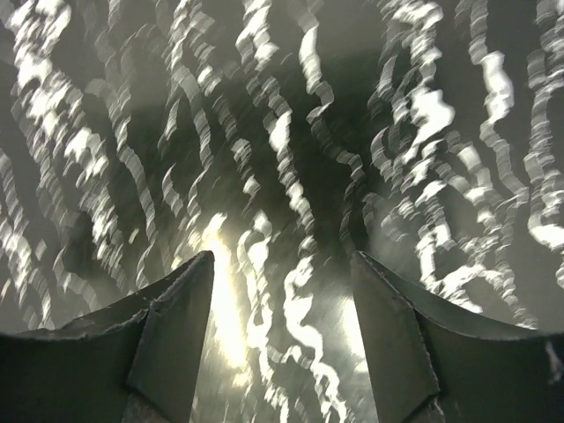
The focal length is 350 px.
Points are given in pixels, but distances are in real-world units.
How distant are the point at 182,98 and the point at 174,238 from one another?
0.128 metres

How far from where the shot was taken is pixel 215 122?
12.03 inches

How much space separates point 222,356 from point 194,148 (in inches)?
7.72

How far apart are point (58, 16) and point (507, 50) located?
1.283 feet

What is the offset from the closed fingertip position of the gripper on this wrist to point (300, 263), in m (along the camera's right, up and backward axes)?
(0.015, -0.023, -0.158)

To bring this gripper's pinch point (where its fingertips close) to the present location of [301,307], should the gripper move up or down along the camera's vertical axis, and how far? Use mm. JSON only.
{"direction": "down", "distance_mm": 63}

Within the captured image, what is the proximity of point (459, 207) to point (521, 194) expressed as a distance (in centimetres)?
4.9

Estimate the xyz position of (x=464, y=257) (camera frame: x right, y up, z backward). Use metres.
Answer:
(0.151, -0.036, -0.288)

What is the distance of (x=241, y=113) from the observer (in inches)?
11.87

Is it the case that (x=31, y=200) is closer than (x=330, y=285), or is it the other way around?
(x=330, y=285)

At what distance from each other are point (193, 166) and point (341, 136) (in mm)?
134

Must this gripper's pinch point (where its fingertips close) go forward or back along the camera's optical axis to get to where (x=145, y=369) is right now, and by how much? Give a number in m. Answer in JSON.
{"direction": "back", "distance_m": 0.071}

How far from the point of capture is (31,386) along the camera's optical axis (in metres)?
0.048

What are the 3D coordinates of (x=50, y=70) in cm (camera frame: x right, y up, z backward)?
(-22.1, 13.7, -32.2)

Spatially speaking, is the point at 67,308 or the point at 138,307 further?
the point at 67,308

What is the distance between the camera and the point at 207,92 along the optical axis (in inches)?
11.96

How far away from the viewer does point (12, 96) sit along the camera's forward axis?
329mm

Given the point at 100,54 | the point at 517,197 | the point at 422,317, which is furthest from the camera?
the point at 100,54

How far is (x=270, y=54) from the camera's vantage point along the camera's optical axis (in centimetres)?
29.4

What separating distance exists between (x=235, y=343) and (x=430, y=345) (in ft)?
0.918

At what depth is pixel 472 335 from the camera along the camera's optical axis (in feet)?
0.205

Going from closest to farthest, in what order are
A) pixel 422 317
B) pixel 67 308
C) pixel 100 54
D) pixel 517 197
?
pixel 422 317
pixel 517 197
pixel 100 54
pixel 67 308

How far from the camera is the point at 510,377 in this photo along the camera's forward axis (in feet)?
0.166

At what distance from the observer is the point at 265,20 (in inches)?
11.47

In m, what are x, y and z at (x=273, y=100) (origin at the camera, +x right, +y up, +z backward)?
(-0.010, 0.099, -0.297)

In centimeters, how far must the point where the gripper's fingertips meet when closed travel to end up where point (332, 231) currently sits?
15.8

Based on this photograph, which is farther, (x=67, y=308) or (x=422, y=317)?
(x=67, y=308)
